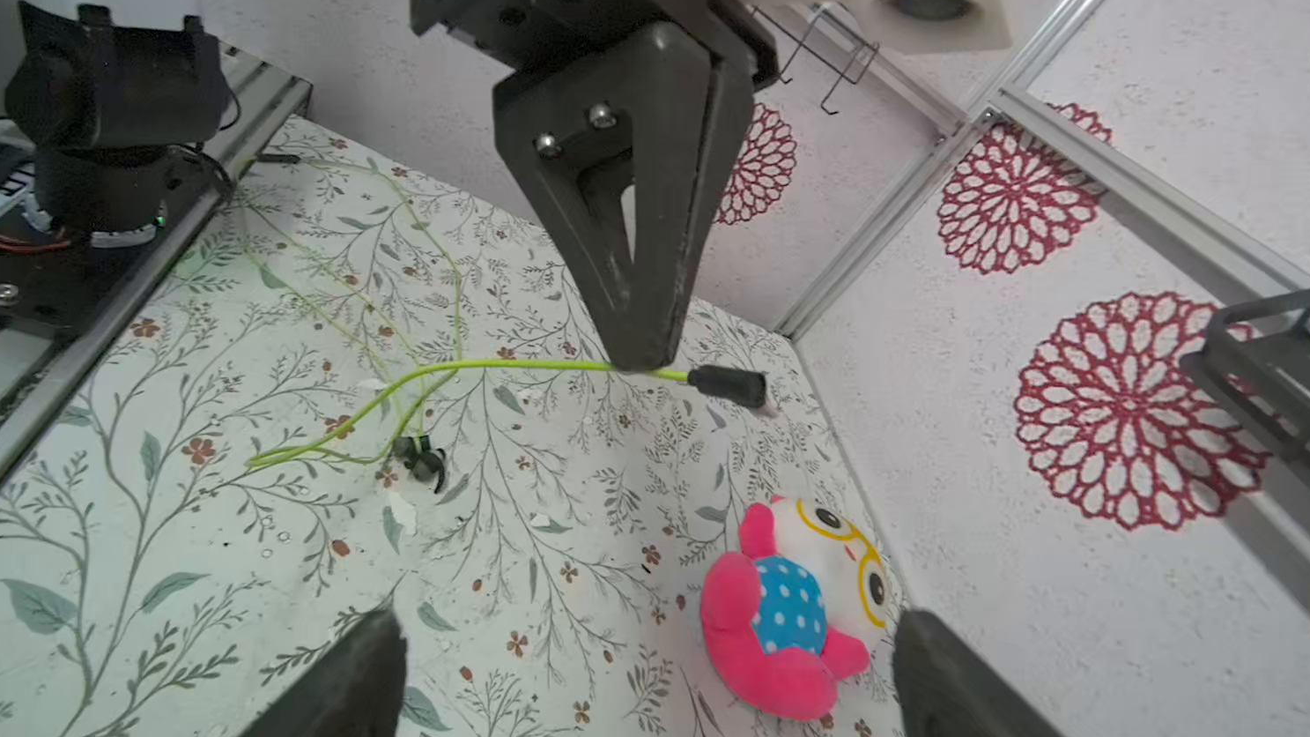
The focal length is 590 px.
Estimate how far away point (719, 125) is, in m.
0.17
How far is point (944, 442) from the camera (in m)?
0.70
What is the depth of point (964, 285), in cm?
75.3
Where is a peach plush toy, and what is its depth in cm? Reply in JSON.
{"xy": [796, 595], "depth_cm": 44.3}
